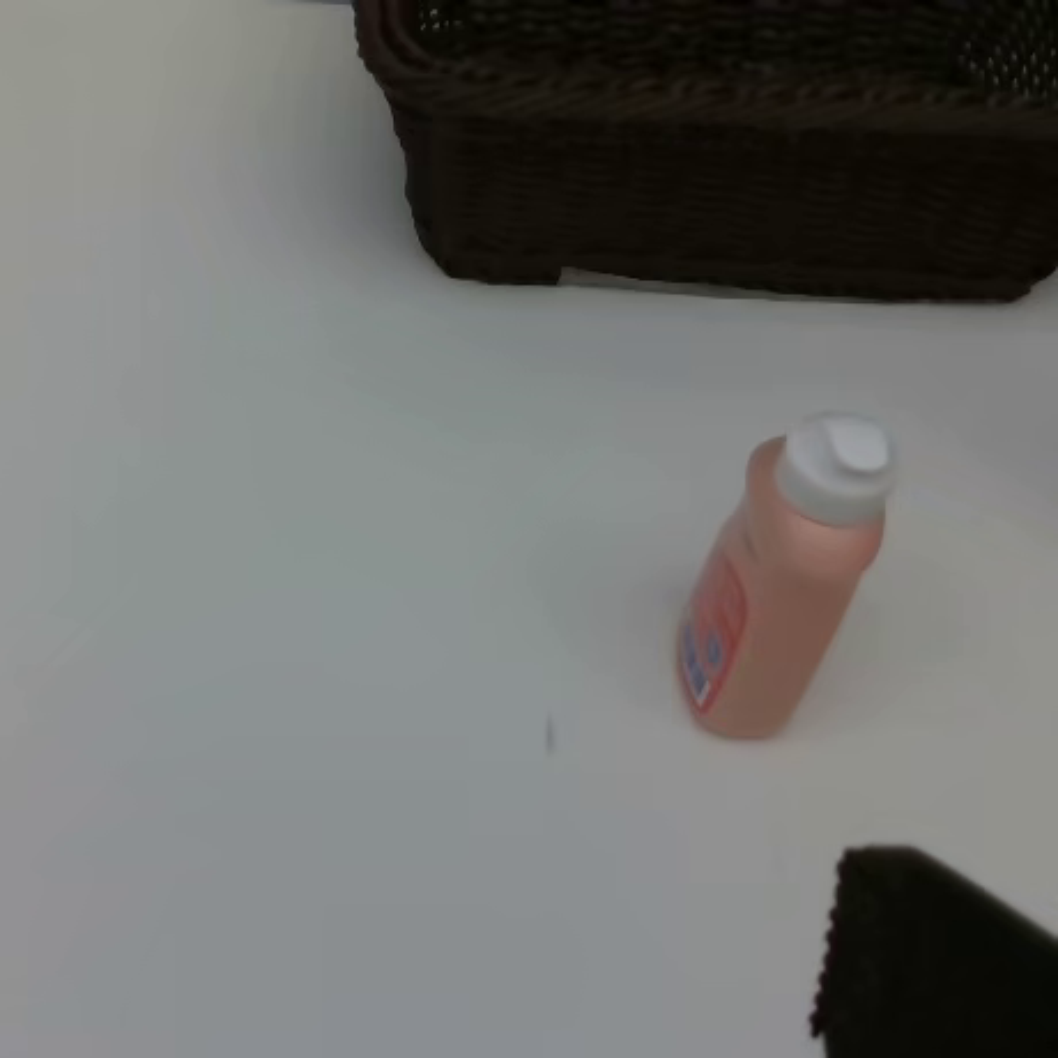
Hey, which is nearer the camera, the pink bottle located at <794, 550> or the dark brown basket located at <806, 148>? Tell me briefly. Pretty sure it's the pink bottle.
Give me the width of the pink bottle located at <794, 550>, please. (in centimeters) Tell me briefly. Something like 3.8cm.
